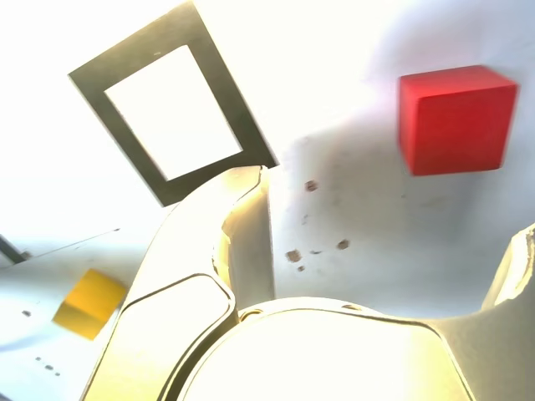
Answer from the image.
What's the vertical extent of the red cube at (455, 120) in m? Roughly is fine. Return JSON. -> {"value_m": 0.04}
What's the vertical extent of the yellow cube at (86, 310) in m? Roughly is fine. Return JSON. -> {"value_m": 0.04}
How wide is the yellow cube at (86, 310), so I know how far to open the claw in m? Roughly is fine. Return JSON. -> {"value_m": 0.04}
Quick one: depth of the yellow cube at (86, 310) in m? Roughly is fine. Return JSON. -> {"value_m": 0.28}
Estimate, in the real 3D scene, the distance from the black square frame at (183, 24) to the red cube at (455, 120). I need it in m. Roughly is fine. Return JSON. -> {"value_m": 0.15}
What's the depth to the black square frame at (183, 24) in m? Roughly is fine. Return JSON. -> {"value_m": 0.18}
